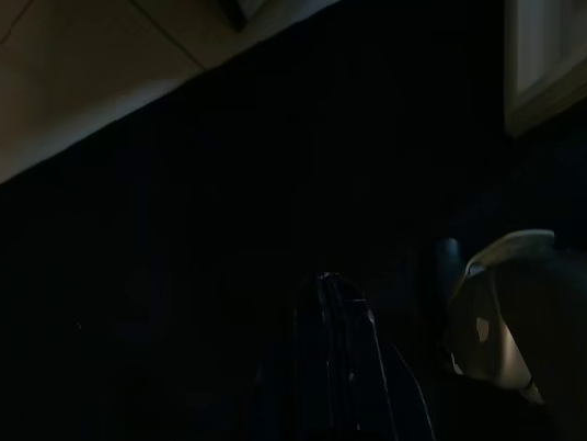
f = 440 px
Does the surface at (194, 54) sit beyond the 40 centimetres mark from the camera? Yes.
For this image, determine the depth of the surface at (177, 88). In centimeters, please. 64.3 centimetres.
Please report the distance between the lens and the surface at (18, 122). In centimeters, please. 75.6 centimetres.
The surface at (531, 59) further away than the surface at (259, 31)? No.
Depth to the surface at (494, 251), please. In centimeters, please. 34.2 centimetres.
What's the distance to the surface at (294, 347) from the camera position? In centimeters, please. 7.9 centimetres.
